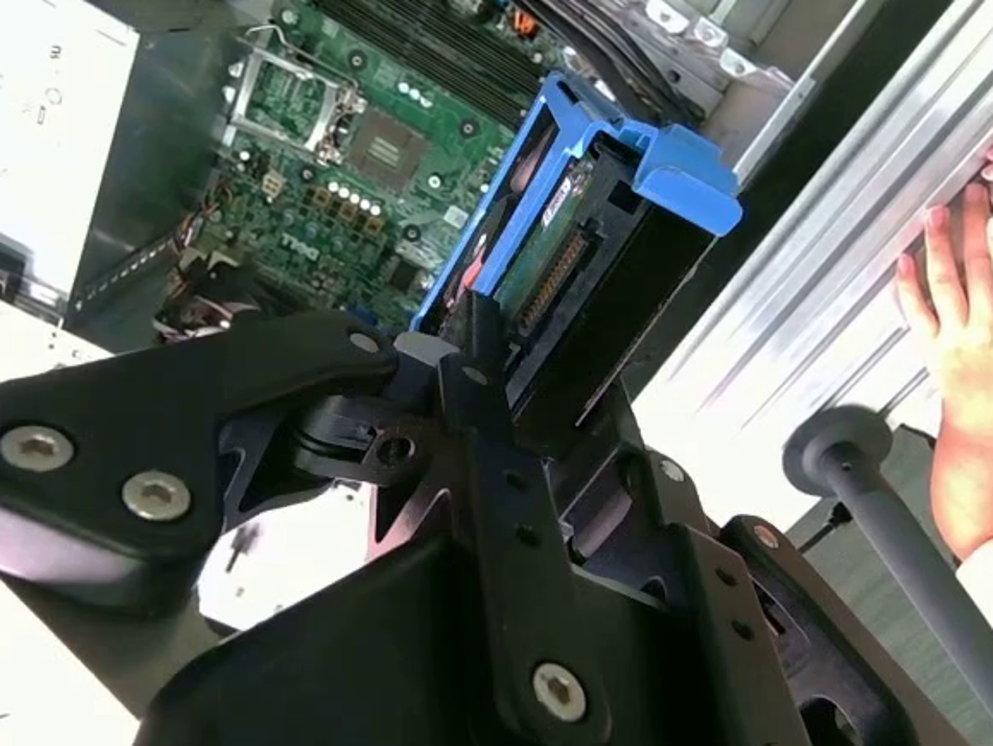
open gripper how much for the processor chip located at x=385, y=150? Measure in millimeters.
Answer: ~41 mm.
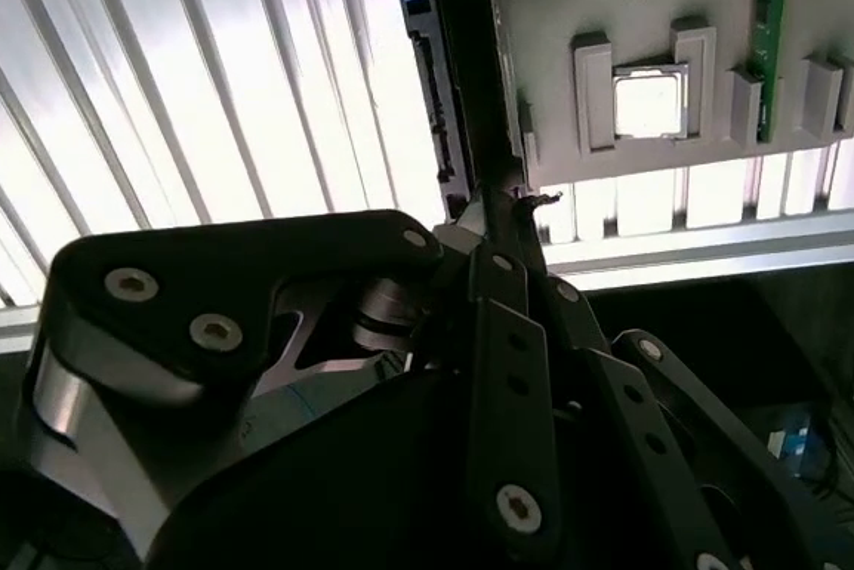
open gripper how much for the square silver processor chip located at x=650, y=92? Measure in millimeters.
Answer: ~34 mm.
